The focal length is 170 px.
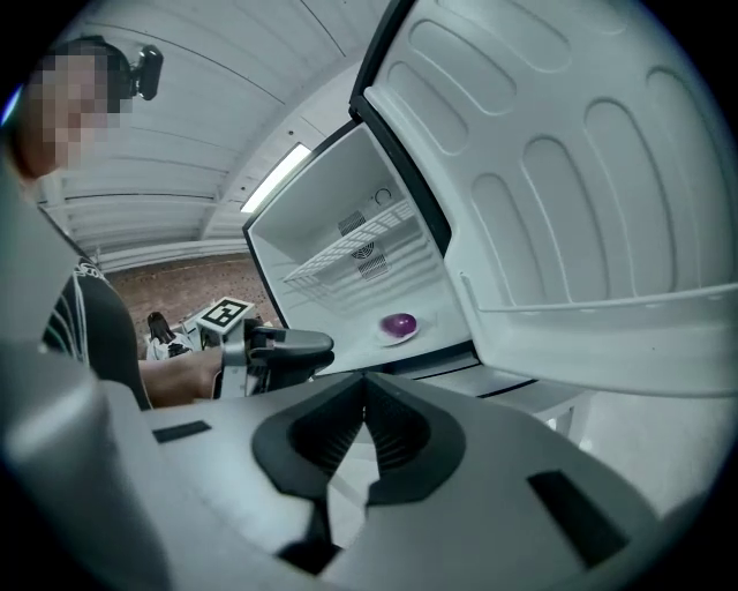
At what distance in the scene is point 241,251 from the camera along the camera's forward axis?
280.4cm

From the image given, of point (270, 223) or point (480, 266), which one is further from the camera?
point (270, 223)

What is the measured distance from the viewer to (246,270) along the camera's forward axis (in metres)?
2.887

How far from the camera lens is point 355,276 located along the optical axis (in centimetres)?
53.9

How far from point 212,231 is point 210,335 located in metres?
3.338

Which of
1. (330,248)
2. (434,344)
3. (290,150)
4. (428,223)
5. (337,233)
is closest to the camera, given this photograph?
(428,223)

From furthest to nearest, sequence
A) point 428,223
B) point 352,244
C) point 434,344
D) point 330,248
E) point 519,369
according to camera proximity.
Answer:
point 352,244 > point 330,248 > point 434,344 > point 428,223 > point 519,369

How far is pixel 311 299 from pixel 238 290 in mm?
2993

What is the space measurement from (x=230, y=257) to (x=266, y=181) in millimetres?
1814

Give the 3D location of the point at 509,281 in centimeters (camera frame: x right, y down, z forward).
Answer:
(13.2, -1.0, 13.8)

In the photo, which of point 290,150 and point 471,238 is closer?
point 471,238

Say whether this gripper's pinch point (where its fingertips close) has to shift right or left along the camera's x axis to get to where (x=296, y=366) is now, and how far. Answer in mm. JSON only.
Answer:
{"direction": "left", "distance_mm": 89}

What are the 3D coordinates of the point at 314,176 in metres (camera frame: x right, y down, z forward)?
(-0.113, -0.241, 0.317)

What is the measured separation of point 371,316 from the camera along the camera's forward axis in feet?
1.800

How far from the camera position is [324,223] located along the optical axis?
0.508m

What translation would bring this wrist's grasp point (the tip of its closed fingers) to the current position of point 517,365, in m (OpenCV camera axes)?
(0.145, 0.015, 0.019)

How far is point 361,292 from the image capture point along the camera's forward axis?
0.545 meters

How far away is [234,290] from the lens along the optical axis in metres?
2.567

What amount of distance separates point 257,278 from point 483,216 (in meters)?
3.695

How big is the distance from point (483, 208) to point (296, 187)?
354 millimetres

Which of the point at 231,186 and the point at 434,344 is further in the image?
the point at 231,186

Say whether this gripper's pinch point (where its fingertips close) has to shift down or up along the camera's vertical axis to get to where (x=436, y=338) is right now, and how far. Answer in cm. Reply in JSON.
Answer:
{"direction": "down", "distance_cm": 3.4}

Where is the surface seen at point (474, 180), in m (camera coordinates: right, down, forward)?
(0.098, -0.102, 0.131)

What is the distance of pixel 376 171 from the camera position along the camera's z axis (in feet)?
1.213

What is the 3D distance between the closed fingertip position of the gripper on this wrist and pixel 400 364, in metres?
0.236

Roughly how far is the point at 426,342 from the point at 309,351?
0.208 meters

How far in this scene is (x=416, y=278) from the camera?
1.554 feet
